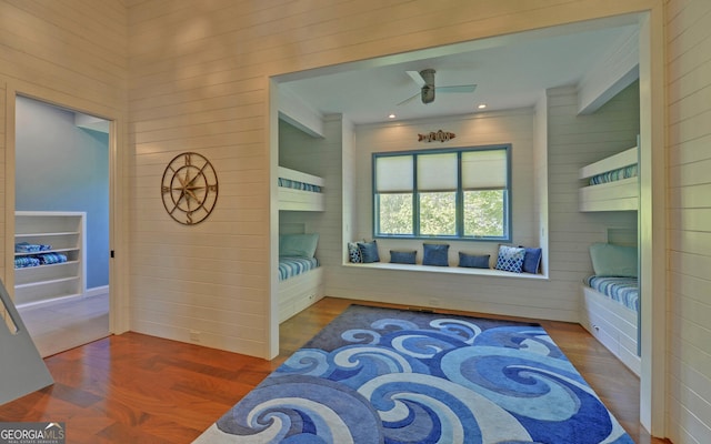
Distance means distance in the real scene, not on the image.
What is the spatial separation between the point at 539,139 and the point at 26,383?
6.08m

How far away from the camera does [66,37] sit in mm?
2826

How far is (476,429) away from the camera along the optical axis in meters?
1.84

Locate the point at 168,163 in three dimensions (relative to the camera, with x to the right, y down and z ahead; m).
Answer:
(-2.05, -0.64, 3.19)

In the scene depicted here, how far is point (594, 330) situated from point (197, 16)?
5500 mm

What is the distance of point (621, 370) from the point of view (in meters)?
2.59

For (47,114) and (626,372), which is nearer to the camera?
(626,372)

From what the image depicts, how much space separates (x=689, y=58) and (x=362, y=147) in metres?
4.20

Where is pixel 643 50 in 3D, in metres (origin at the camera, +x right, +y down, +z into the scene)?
(1.90, -1.13, 1.92)

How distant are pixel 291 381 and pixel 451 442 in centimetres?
127

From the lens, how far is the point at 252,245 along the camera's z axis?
2.85m

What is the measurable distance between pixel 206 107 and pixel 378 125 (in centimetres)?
308

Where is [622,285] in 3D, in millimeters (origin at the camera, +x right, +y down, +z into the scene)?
(2679, 641, 2924)

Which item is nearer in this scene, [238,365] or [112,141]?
[238,365]

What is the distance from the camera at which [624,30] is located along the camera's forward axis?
8.92 feet

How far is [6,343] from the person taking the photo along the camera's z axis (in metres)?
2.14

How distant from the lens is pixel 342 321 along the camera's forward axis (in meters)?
3.78

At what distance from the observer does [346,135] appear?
5105 mm

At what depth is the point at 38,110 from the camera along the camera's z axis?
4438mm

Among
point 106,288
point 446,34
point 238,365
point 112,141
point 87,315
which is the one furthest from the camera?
point 106,288

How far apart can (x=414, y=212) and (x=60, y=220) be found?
5900 mm

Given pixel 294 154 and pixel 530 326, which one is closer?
pixel 530 326

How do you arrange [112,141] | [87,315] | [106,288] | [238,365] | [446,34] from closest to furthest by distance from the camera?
[446,34]
[238,365]
[112,141]
[87,315]
[106,288]
